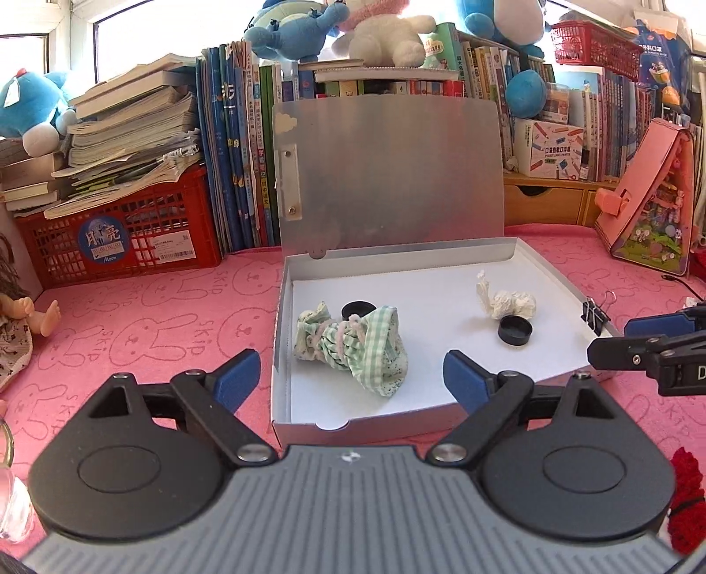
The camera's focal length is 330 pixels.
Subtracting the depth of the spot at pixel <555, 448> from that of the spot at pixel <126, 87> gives twenty-three centimetres.
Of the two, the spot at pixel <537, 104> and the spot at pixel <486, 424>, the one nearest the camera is the spot at pixel <486, 424>.
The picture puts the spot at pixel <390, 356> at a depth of twenty-four centimetres.
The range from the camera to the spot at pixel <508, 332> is twenty-eight centimetres.
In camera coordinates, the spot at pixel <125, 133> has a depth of thirty-two centimetres.
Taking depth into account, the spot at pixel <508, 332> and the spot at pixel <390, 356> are thirteen centimetres apart.
